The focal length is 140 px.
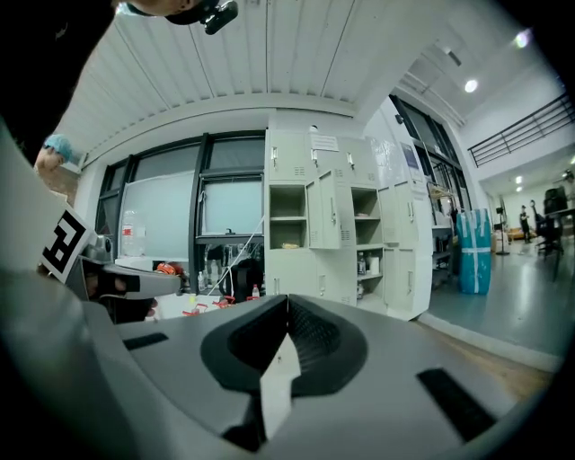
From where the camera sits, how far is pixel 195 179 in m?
1.493

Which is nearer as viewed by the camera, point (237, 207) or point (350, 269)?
point (350, 269)

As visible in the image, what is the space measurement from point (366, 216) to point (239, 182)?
1481 mm

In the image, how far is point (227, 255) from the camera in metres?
1.588

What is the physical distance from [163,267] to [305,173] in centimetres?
195.0

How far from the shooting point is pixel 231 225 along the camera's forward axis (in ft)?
5.188

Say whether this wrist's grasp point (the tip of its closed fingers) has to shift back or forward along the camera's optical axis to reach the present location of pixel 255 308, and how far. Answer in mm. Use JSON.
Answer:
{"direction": "back", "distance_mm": 30}

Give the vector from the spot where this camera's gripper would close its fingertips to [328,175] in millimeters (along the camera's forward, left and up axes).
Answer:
(592, -235, 338)

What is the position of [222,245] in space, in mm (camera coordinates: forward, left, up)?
(1591, 802, -224)

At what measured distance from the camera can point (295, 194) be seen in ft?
3.549

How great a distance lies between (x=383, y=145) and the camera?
1.037 metres

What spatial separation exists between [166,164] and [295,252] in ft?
7.902

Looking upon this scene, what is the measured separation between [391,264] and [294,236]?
831 millimetres

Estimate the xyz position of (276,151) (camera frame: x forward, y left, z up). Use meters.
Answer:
(0.901, 0.075, 0.551)

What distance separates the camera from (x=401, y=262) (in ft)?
2.403

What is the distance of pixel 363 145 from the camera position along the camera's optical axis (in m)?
0.977

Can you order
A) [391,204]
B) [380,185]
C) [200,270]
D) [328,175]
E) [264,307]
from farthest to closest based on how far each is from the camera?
1. [200,270]
2. [380,185]
3. [391,204]
4. [328,175]
5. [264,307]

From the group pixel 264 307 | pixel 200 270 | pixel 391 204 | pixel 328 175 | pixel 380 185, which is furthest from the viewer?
pixel 200 270

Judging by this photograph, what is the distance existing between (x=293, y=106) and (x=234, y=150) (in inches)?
40.57

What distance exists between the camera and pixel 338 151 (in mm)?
944

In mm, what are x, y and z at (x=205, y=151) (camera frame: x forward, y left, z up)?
(1602, 1151, 1081)

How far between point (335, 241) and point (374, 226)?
2.137 ft

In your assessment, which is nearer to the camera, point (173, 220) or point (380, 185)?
point (380, 185)

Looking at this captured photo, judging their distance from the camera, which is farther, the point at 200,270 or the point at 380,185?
the point at 200,270

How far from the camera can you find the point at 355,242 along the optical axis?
869mm

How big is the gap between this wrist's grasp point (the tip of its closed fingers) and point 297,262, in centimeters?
74.0

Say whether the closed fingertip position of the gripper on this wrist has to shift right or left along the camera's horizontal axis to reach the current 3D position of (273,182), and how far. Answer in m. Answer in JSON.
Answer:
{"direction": "left", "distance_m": 0.080}
